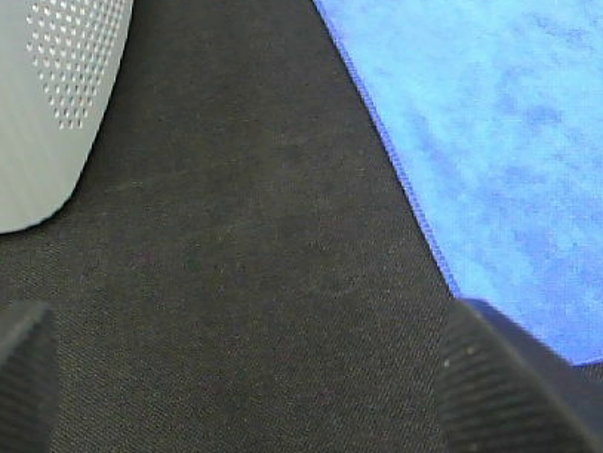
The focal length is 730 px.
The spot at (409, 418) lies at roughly 37.4 cm from the camera.
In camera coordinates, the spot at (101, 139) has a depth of 48.8 cm.
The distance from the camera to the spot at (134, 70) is 52.7 cm.
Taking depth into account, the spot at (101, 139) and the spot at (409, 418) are 26.8 cm apart.
